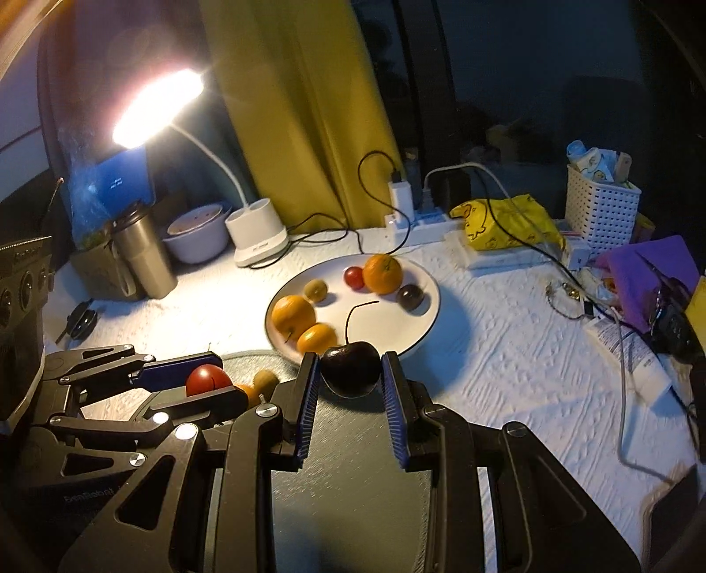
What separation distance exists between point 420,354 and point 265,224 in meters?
0.345

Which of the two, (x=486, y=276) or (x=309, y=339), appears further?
(x=486, y=276)

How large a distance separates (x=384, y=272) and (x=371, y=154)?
204 mm

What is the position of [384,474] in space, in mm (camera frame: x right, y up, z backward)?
(24, -129, -154)

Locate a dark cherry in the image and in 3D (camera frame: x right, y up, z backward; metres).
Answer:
[351, 368], at (0.001, -0.034, -0.113)

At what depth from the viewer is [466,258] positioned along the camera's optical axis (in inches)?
12.23

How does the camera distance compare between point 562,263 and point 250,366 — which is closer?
point 250,366

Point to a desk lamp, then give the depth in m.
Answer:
[260, 238], 0.458 m

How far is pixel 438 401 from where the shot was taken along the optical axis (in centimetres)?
19.5

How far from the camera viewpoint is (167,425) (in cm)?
8.3

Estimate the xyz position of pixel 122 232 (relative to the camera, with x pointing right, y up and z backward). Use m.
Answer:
(-0.360, 0.089, -0.312)

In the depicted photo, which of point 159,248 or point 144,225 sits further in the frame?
point 159,248

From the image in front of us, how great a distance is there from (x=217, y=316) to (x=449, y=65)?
0.524 metres

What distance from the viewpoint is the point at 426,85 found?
0.333m

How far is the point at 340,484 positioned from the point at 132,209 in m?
0.472

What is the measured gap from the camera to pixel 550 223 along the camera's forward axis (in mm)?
272

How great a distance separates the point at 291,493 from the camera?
15.1 cm

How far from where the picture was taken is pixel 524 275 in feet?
0.935

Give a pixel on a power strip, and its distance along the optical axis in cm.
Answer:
(424, 225), 37.9 cm

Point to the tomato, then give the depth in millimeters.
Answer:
(205, 379), 126 millimeters

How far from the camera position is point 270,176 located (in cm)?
43.0

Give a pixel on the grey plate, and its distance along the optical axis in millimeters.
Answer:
(349, 507), 139 millimeters

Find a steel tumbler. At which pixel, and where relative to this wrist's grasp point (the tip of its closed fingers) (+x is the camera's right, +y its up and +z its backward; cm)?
(144, 260), offset (-34.2, 8.2, -22.7)
